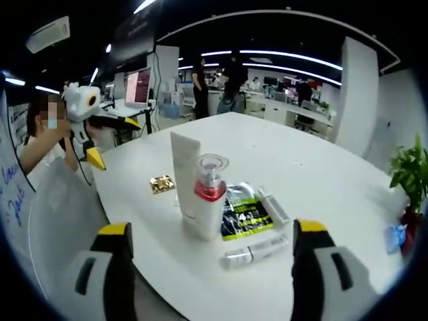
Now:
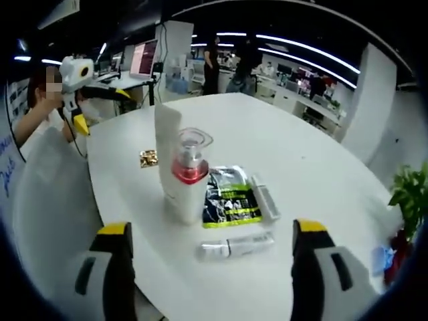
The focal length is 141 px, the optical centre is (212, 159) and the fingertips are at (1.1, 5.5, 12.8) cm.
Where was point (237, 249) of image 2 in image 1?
[258, 254]
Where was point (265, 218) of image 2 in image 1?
[276, 223]
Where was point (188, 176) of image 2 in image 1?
[211, 194]
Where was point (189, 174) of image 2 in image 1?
[211, 193]
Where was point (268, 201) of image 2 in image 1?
[277, 209]
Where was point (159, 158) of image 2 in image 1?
[176, 183]
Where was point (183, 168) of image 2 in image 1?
[205, 188]
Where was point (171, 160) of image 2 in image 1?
[194, 182]
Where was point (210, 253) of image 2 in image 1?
[235, 261]
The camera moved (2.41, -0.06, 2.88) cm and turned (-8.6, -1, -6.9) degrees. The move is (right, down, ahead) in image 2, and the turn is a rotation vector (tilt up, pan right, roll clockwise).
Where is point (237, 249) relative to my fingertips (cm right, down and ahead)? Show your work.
In image 1: (258, 254)
Lens distortion: too large to triangulate
Depth ≈ 17.4 cm
Right of the camera ≈ 3.6 cm
Down from the camera ≈ 13.3 cm
Offset = (right, down, depth) − fingertips = (3.6, 13.3, 17.4) − (1.1, 5.5, 12.8) = (2.5, 7.8, 4.6) cm
Between the fingers? no
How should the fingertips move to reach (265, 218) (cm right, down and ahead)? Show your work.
In image 1: (276, 223)
Lens distortion: too large to triangulate
Depth ≈ 24.1 cm
Right of the camera ≈ 10.1 cm
Down from the camera ≈ 11.3 cm
Offset = (right, down, depth) − fingertips = (10.1, 11.3, 24.1) − (1.1, 5.5, 12.8) = (9.0, 5.8, 11.3) cm
Between the fingers? no
